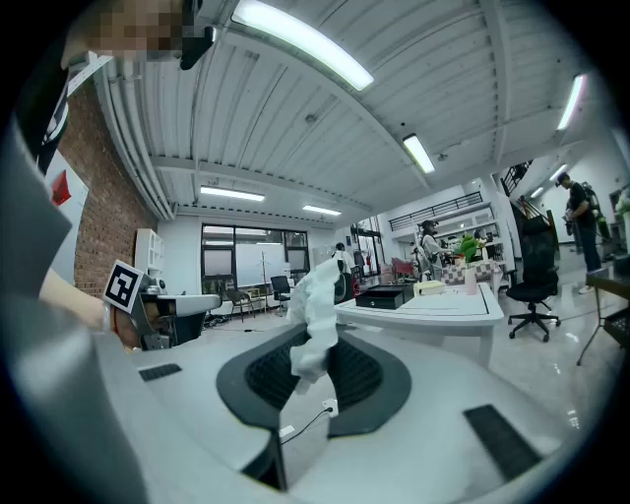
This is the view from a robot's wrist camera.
Along the viewing direction, how far away is the spot at pixel (337, 238) (m)? Digits only.
6.18

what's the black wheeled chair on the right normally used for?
Sitting at a desk

Not the pixel distance, the real one: how far is the table at pixel (444, 313) from the spot at pixel (442, 180) (m)? Digits only.
4.43

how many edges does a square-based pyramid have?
8 edges

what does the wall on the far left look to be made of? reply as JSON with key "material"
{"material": "brick"}

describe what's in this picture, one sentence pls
A fisheye view from a gripper holding a crumpled white item in a bright workspace with desks, chairs and a few people in the background.

At what distance from the camera does the table at pixel (444, 313) appear (m)? Digits only.
0.43

Is the spot at pixel (202, 188) in front of the spot at pixel (200, 276), as seen from the camera? Answer yes or no.
Yes

